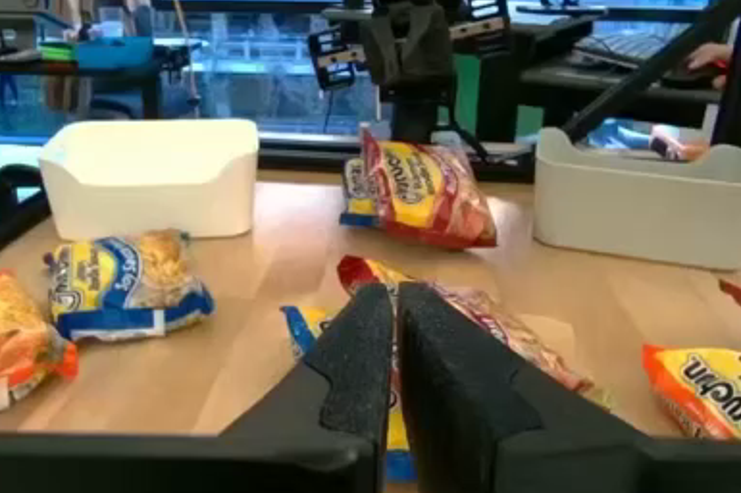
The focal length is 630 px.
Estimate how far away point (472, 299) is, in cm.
41.8
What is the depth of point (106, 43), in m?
2.010
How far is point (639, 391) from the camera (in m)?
0.382
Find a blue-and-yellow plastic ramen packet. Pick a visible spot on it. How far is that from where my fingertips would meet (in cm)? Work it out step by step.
Where the fingertips would meet: at (388, 306), depth ≈ 11.0 cm
Blue-and-yellow plastic ramen packet: at (126, 293), depth ≈ 43.7 cm
Ahead = object depth - fingertip depth = 43.7 - 11.0 = 32.7 cm
Right of the fingertips ≈ -15.4 cm
Down from the fingertips ≈ 4.9 cm
Distance = √(ahead² + right² + down²) = √(32.7² + (-15.4)² + 4.9²) = 36.5 cm
